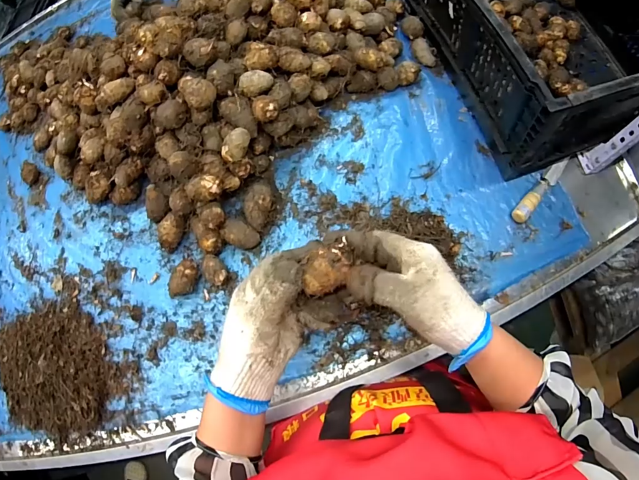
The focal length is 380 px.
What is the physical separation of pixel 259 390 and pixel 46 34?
1.079 metres

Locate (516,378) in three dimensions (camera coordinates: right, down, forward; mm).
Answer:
(175, 127, 293)

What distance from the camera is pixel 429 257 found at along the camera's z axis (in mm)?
311

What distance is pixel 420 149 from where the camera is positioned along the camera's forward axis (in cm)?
57.7

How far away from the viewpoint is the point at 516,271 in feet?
1.699

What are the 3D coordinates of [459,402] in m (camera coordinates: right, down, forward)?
(0.139, 0.167, 0.345)

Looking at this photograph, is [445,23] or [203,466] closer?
[203,466]

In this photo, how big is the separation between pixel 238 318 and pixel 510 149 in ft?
1.464

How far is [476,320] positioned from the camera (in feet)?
0.979

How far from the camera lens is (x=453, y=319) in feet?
0.957

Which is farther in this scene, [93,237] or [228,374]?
[93,237]

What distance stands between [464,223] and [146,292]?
0.488 m

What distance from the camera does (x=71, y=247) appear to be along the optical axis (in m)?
0.560

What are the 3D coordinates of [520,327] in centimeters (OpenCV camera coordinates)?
(79.7, 36.1, 135.0)

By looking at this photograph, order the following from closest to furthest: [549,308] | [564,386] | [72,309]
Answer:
[564,386]
[72,309]
[549,308]

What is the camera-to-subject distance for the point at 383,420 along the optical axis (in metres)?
0.339

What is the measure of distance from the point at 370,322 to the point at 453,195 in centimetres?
23.0

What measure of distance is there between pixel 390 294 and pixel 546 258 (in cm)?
36.7

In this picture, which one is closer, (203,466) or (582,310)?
(203,466)

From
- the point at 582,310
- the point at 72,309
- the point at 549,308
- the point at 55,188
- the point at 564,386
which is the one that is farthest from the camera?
the point at 549,308

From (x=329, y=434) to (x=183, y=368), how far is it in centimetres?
26.2

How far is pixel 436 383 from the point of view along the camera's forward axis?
1.301ft

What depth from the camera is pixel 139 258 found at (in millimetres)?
547
